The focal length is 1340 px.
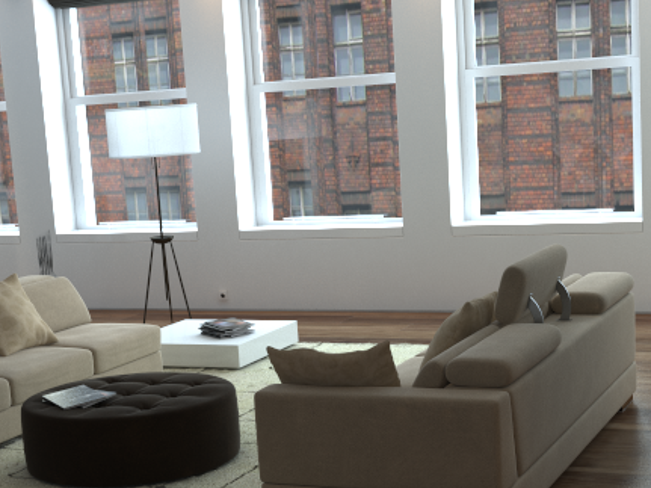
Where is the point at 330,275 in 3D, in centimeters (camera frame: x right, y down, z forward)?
(3, 26, 1083)

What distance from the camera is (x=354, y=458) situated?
16.8ft

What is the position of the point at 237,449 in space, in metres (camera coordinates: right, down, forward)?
(-0.43, 1.00, 6.44)

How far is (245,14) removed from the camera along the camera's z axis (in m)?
11.2

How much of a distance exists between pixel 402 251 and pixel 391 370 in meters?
5.36

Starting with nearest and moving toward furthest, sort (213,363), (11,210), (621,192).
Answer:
(213,363) → (621,192) → (11,210)

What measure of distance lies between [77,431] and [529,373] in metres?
2.08

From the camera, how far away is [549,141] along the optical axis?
33.9 ft

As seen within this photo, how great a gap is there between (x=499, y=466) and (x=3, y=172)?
8.47m

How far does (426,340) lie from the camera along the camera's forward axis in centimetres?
932

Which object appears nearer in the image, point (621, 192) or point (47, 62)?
point (621, 192)

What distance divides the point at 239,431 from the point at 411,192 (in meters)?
4.32

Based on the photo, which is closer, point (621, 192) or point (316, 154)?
point (621, 192)

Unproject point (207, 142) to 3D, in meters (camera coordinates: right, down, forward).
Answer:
(-0.97, -0.83, 11.13)

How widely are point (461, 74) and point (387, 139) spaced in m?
0.79

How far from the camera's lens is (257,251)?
36.3ft

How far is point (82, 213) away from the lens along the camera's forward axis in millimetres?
12111

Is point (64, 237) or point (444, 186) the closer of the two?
point (444, 186)

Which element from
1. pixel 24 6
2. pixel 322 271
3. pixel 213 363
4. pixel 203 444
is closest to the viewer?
pixel 203 444

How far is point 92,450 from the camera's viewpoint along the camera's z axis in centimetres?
600

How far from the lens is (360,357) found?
5168mm

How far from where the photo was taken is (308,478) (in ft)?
17.1

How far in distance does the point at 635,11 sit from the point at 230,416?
17.0ft
